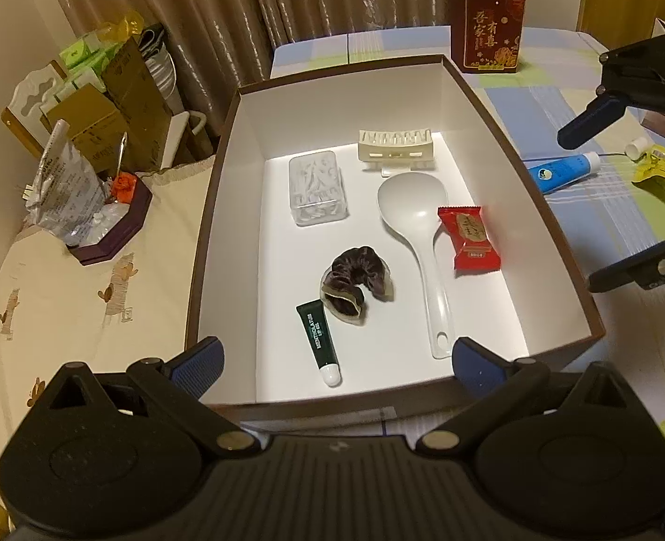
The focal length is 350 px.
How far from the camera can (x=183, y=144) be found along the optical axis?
1193 mm

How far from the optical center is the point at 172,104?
129.0 centimetres

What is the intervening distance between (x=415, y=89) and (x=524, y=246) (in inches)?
9.22

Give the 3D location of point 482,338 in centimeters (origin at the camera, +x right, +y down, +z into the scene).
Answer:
(13.0, 6.0, 28.2)

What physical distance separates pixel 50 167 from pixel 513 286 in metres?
1.053

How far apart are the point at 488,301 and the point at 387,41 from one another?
0.572 m

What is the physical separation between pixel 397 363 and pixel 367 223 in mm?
154

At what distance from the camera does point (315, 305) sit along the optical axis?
1.070 feet

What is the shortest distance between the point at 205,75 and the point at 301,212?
59.28 inches

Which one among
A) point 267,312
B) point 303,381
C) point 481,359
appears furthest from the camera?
point 267,312

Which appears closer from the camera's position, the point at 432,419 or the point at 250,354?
the point at 432,419

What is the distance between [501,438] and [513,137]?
459 millimetres

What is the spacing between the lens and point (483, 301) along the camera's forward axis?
0.984 feet

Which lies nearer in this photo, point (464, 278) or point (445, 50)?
point (464, 278)

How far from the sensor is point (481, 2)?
0.379m

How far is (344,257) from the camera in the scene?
312 mm

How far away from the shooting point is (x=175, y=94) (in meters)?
1.309

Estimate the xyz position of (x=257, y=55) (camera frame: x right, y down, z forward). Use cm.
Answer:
(-34.4, -96.2, 133.7)

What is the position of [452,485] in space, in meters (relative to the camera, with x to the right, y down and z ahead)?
(0.020, 0.037, 0.049)

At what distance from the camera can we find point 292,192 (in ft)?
1.232

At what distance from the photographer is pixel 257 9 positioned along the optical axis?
3.842 ft

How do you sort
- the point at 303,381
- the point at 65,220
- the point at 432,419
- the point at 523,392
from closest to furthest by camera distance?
the point at 523,392, the point at 432,419, the point at 303,381, the point at 65,220

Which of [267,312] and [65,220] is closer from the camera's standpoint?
[267,312]
